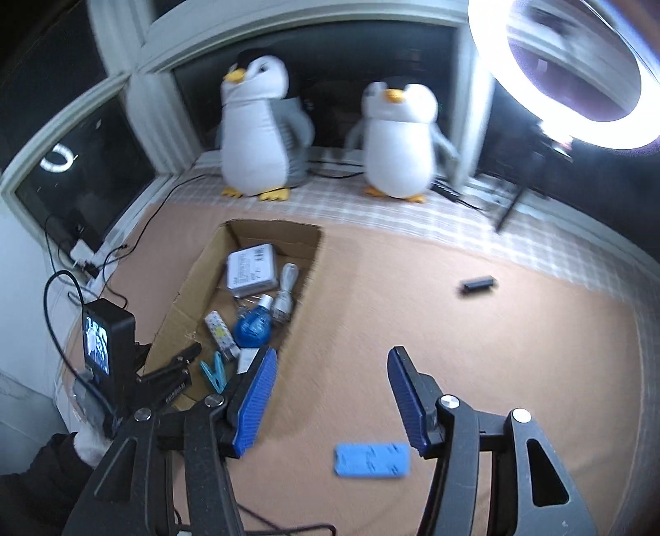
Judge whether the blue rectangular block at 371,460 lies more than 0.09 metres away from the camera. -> Yes.
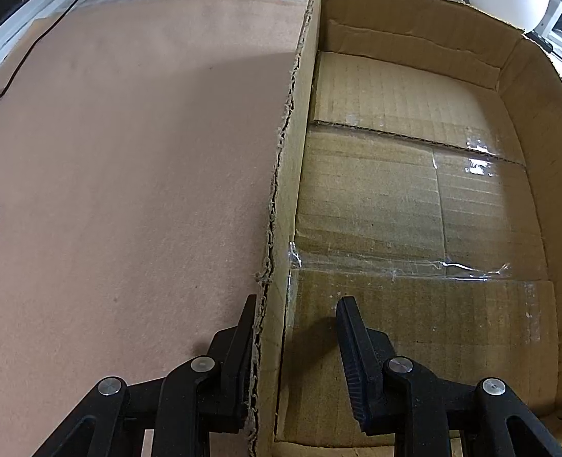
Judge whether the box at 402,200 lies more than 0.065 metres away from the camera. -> Yes.
